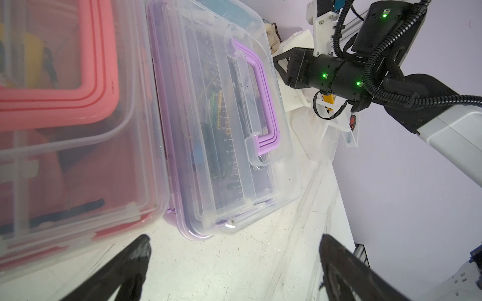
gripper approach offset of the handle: 11.4 centimeters
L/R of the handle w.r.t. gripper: right
